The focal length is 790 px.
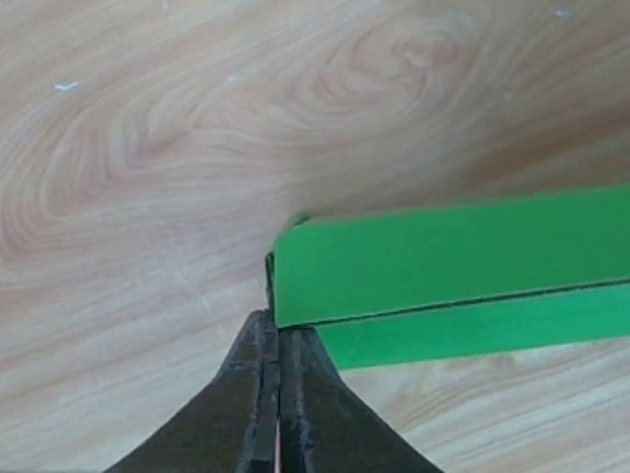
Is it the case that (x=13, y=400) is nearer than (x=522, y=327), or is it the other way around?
(x=522, y=327)

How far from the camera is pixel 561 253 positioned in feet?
0.45

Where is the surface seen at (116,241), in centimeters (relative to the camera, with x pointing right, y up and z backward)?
(-5.9, -0.1, -23.2)

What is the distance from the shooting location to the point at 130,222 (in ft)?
0.76

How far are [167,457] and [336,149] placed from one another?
156 millimetres

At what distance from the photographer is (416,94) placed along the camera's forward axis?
22.8cm

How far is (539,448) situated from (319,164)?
4.14 inches

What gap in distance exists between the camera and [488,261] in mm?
137

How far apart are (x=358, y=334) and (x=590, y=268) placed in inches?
1.80

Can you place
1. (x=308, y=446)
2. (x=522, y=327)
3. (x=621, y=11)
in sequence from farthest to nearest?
(x=621, y=11) → (x=522, y=327) → (x=308, y=446)

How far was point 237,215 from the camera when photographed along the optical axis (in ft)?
0.76

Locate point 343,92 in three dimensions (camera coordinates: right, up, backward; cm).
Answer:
(0.8, 4.1, -22.8)

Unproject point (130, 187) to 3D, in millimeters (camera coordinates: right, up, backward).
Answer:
(-54, 14, -231)

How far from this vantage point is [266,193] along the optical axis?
23.0 cm

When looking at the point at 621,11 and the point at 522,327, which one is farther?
the point at 621,11

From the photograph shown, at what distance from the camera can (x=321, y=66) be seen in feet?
0.75

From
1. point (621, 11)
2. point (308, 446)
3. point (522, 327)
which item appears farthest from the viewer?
point (621, 11)

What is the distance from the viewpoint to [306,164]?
230 millimetres

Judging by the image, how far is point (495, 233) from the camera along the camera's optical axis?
0.14m

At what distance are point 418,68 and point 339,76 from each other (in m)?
0.02

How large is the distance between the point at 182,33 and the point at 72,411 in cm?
11.7

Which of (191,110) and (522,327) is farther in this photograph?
(191,110)

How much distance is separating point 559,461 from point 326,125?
0.12 metres
